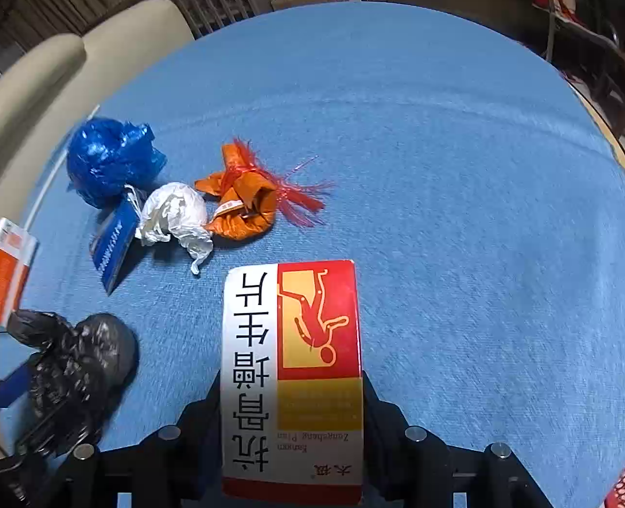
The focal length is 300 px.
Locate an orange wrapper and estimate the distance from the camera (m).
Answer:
[244, 202], 0.147 m

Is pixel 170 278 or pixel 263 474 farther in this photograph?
pixel 170 278

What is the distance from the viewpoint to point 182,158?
0.233 metres

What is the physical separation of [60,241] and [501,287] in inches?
15.30

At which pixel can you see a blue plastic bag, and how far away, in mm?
(109, 158), 142 mm

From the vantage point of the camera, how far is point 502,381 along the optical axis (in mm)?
104

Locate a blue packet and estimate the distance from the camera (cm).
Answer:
[115, 243], 16.3 cm

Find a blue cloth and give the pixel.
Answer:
(453, 198)

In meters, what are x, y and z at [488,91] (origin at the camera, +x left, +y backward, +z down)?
(-0.156, -0.200, -0.149)

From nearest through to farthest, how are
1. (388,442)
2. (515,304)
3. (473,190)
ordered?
1. (388,442)
2. (515,304)
3. (473,190)

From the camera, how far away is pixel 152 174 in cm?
17.3

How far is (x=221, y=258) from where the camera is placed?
167 mm

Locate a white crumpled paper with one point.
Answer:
(173, 218)

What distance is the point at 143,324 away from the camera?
0.522 feet

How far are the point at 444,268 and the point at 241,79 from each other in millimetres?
291

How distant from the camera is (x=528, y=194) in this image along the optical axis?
145 millimetres

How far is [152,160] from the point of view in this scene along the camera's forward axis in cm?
17.0

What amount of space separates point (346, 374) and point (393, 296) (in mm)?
63

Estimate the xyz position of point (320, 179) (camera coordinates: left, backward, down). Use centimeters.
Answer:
(-0.5, -18.0, -4.6)

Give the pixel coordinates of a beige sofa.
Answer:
(2, 96)

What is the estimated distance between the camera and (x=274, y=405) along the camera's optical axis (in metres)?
0.079

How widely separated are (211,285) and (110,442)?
0.123 metres

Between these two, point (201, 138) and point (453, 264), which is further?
point (201, 138)
